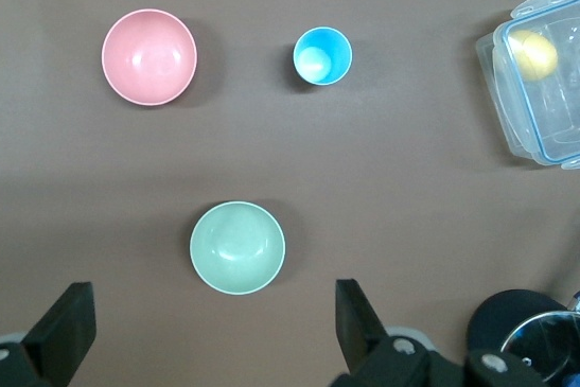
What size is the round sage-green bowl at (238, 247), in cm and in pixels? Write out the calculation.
True span ~ 14.1 cm
Opposite edges: (190, 248), (285, 248)
Apparent span = 285 - 190 = 95 px
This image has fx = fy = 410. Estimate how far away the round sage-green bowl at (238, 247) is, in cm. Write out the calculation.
Depth = focal length * true span / apparent span = 410 * 14.1 / 95 = 60.9 cm
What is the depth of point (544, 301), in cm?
58.8
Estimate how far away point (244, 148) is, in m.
0.63
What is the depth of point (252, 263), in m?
0.62
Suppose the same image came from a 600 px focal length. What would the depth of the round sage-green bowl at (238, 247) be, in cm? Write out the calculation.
Depth = focal length * true span / apparent span = 600 * 14.1 / 95 = 89.1 cm
